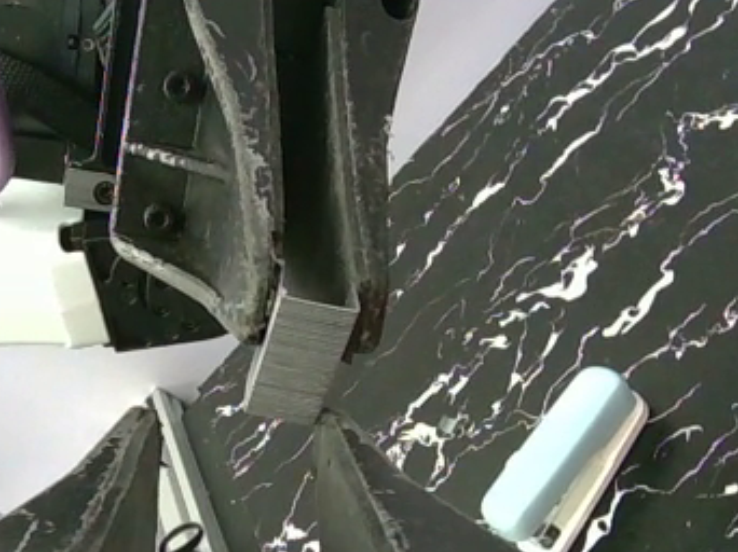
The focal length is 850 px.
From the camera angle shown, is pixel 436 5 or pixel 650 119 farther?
pixel 436 5

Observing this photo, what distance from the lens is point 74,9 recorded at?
255mm

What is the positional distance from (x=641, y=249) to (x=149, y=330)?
1.112 ft

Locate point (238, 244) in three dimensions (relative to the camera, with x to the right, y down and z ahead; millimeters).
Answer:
(-22, -5, 142)

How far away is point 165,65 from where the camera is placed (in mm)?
183

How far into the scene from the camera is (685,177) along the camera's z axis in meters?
0.553

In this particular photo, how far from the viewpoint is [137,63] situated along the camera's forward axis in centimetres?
18.2

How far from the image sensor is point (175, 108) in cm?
18.4

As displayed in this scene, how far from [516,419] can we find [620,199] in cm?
16.0

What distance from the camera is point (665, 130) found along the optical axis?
0.585 metres

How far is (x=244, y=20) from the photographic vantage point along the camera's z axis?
0.160 metres

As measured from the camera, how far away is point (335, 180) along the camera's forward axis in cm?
14.9

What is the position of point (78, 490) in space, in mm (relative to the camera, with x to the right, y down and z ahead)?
(-35, 26, 98)

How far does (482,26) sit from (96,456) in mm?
713

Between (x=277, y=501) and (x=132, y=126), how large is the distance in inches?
19.32

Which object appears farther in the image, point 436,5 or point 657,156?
point 436,5

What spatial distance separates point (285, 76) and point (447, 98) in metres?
0.615

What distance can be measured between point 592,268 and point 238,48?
439mm

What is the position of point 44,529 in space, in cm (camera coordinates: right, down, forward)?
(-3.4, 2.7, 8.5)

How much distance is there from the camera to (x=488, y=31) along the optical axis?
2.535 feet

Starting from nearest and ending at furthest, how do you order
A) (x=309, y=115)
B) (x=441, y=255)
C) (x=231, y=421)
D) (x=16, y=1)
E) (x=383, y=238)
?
(x=383, y=238)
(x=309, y=115)
(x=16, y=1)
(x=441, y=255)
(x=231, y=421)

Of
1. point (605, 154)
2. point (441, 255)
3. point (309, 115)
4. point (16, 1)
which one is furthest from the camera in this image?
point (441, 255)

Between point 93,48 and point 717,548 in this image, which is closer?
point 93,48
